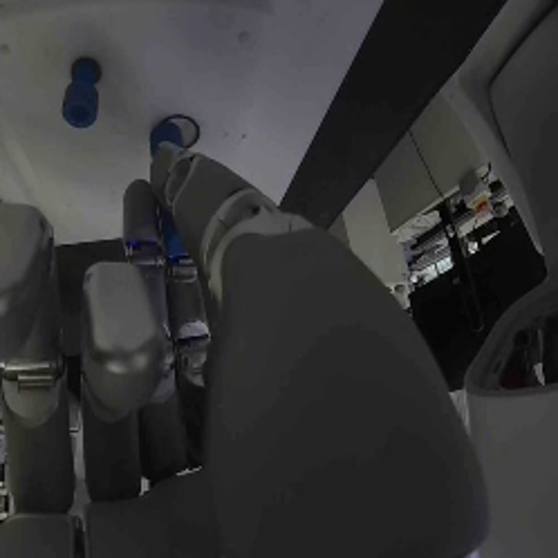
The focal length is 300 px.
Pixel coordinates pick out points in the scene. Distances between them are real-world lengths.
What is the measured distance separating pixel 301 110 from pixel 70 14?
0.120 m

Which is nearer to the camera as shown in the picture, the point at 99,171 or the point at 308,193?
the point at 99,171

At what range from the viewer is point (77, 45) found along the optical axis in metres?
0.082

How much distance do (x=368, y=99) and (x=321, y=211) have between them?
4.70 inches

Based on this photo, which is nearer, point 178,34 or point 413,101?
point 178,34

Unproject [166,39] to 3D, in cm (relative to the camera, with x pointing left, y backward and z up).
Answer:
(4.0, -9.6, 7.4)

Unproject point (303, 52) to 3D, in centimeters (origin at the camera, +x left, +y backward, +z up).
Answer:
(-1.3, -12.6, 8.4)

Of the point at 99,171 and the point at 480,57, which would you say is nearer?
the point at 99,171

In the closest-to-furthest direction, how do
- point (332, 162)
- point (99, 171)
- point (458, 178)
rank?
point (99, 171), point (332, 162), point (458, 178)

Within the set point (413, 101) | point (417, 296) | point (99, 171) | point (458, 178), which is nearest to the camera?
point (99, 171)

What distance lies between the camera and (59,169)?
0.424 feet

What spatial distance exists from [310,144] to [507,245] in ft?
3.367

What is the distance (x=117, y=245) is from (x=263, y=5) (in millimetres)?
193

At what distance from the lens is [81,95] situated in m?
0.083

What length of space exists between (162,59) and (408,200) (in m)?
1.086

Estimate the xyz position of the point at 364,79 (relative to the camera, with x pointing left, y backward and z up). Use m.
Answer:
(-0.049, -0.152, 0.088)

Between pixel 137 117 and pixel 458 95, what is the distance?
311 mm

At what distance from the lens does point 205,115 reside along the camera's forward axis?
0.446ft

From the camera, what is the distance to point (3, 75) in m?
0.075

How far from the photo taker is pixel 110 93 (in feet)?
0.344

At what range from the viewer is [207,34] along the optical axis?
100 mm

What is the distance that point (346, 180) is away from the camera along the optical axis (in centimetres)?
24.4

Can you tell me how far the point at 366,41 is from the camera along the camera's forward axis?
5.10 inches
